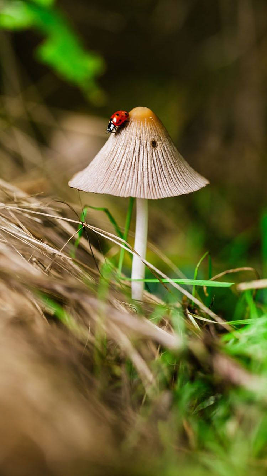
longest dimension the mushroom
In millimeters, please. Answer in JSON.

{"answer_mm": 45}

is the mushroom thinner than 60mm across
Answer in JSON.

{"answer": true}

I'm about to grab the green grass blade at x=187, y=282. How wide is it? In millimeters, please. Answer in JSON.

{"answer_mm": 1}

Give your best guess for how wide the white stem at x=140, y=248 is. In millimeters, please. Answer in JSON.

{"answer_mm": 3}

